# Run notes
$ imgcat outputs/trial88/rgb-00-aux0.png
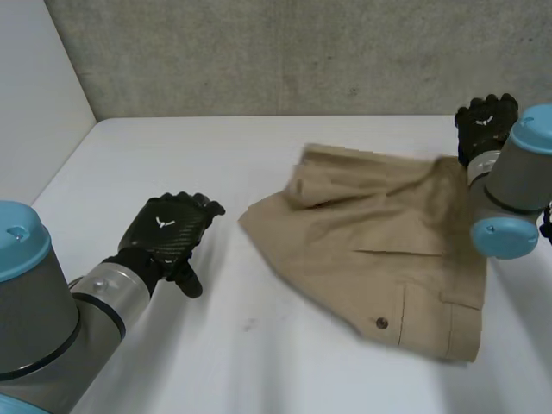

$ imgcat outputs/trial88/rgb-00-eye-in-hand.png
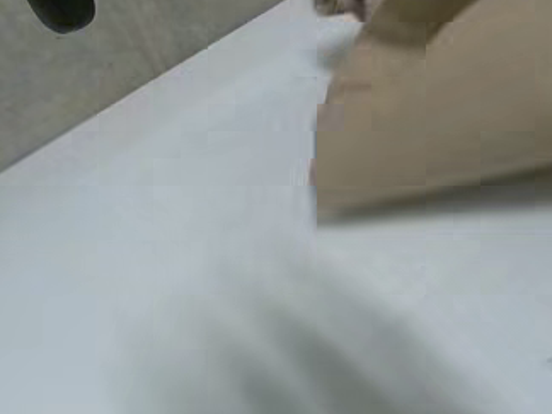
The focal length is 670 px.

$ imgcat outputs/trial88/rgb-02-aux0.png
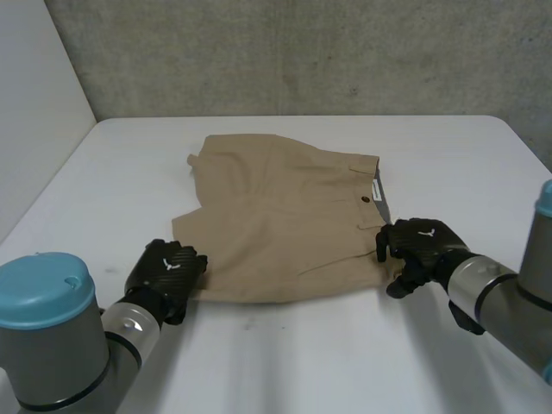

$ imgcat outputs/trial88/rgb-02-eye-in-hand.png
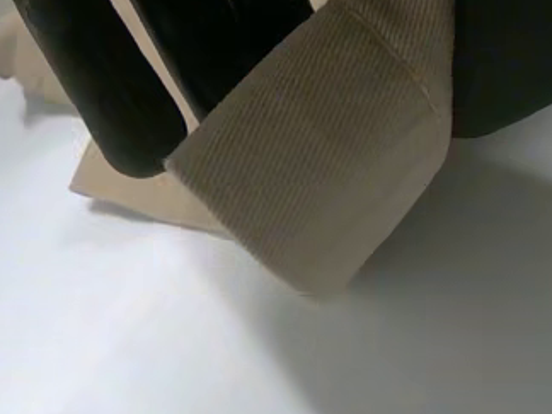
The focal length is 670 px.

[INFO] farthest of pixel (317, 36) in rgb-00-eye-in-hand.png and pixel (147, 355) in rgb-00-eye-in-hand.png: pixel (317, 36) in rgb-00-eye-in-hand.png
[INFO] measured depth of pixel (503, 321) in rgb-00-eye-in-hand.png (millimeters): 233
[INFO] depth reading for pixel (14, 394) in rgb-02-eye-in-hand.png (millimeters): 250
